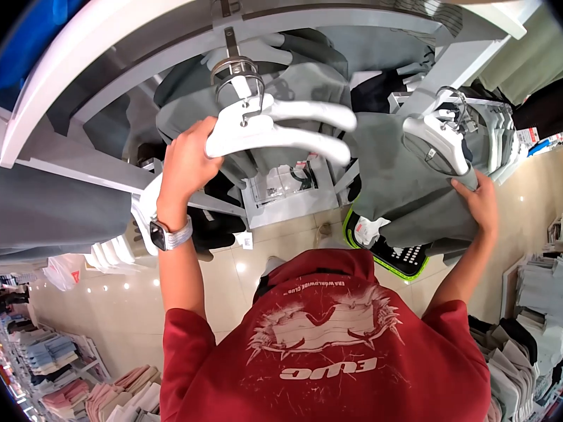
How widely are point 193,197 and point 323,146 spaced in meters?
1.276

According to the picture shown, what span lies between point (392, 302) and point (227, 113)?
13.95 inches

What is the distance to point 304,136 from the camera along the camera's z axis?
1.128 ft

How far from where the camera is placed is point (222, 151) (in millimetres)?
284

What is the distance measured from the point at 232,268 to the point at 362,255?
42.36 inches

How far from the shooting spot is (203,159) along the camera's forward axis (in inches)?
10.86

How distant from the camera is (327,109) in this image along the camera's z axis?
358 millimetres

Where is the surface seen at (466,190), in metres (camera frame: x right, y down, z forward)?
(0.334, -0.039, 0.282)

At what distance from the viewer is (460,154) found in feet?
0.882

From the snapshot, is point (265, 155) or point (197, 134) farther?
point (265, 155)

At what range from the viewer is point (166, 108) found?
1.207 ft

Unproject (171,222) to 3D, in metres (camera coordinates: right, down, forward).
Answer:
(-0.151, 0.015, 0.269)

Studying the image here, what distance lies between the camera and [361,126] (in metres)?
0.461

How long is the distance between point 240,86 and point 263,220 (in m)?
1.245

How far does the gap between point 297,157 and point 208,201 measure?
742 millimetres

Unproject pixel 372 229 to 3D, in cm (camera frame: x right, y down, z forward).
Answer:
(55.0, 11.4, 122.4)

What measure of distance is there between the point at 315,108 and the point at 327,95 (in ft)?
0.529

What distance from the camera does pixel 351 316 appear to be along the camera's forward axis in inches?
10.97

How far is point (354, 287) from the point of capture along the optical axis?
359 millimetres
